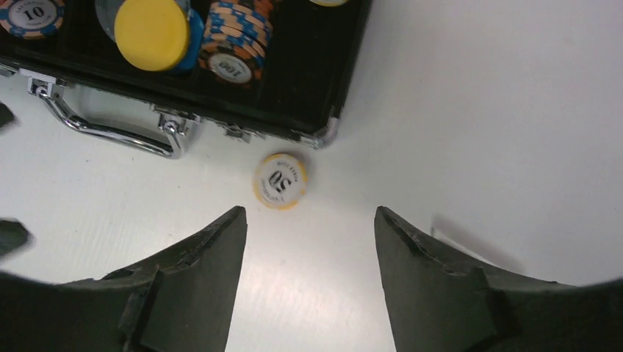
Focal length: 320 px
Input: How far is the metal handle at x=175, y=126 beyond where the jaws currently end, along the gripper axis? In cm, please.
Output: about 6.9 centimeters
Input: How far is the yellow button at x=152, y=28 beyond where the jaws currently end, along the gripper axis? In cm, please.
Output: about 12.1 centimeters
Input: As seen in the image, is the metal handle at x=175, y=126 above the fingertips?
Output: yes
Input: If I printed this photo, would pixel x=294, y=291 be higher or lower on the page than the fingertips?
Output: lower
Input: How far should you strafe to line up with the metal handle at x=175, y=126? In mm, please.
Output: left by 86 millimeters
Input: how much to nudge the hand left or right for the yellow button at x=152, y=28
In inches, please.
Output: left by 4.0 inches
